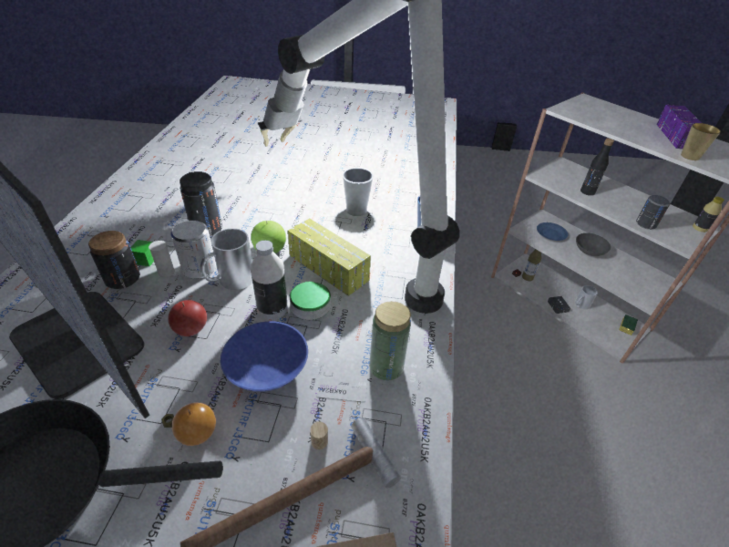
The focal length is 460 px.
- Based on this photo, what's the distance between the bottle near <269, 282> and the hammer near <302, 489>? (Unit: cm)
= 36.9
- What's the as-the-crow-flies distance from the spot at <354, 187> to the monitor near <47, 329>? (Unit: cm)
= 71.6
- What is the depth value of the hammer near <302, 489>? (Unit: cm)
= 65.9
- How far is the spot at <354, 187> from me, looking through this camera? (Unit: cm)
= 114.2
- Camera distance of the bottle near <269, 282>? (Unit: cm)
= 86.1
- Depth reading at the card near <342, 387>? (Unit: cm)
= 81.7
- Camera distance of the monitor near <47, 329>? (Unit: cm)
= 87.4
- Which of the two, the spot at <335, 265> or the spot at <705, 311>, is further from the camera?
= spot at <705, 311>
